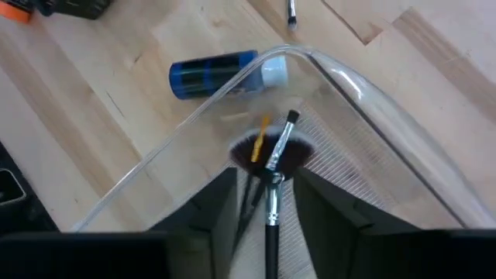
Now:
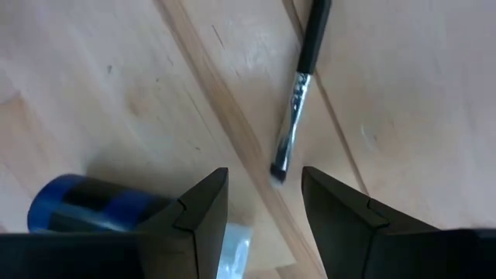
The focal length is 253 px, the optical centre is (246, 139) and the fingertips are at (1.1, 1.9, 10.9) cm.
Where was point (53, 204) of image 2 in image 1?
[179, 72]
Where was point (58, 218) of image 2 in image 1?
[184, 75]
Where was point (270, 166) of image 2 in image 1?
[287, 21]
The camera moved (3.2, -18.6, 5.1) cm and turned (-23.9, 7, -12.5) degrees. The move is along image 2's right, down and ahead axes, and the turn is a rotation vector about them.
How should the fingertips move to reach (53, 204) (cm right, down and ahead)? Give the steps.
Match in image 1: (179, 72)
Lens distortion: small
Without the rotation = (179, 72) rotated by (23.9, -7, 12.5) degrees = (157, -93)
Disparity in y = -93 − 204 = -297 px
Pixels from centre = -93 − 139 = -232 px
Depth = (focal length × move down − pixels from centre × move ahead) ÷ disparity = (253 × (-18.6) − (-232) × 5.1) ÷ (-297) = (-4705.8 − (-1183.2)) ÷ (-297) = -3522.6 ÷ (-297) = 11.9 cm
Right of the camera = (x − centre x) × depth ÷ focal length = (53 − 246) × 11.9 ÷ 253 = -9.1 cm
Down from the camera = (y − centre y) × depth ÷ focal length = (204 − 139) × 11.9 ÷ 253 = 3.1 cm
Offset = (right, down, depth) − fingertips = (-9.1, 3.1, 11.9) − (1.1, 1.9, 10.9) = (-10.2, 1.2, 1.0) cm
If I closed now, would that point be between the fingertips? no
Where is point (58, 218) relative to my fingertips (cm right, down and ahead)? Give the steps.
Match in image 1: (184, 75)
Lens distortion: small
Without the rotation = (184, 75) rotated by (23.9, -7, 12.5) degrees = (163, -86)
Disparity in y = -86 − 218 = -304 px
Pixels from centre = -86 − 139 = -225 px
Depth = (focal length × move down − pixels from centre × move ahead) ÷ disparity = (253 × (-18.6) − (-225) × 5.1) ÷ (-304) = (-4705.8 − (-1147.5)) ÷ (-304) = -3558.3 ÷ (-304) = 11.7 cm
Right of the camera = (x − centre x) × depth ÷ focal length = (58 − 246) × 11.7 ÷ 253 = -8.7 cm
Down from the camera = (y − centre y) × depth ÷ focal length = (218 − 139) × 11.7 ÷ 253 = 3.7 cm
Offset = (right, down, depth) − fingertips = (-8.7, 3.7, 11.7) − (1.1, 1.9, 10.9) = (-9.8, 1.8, 0.8) cm
If I closed now, would that point be between the fingertips? no
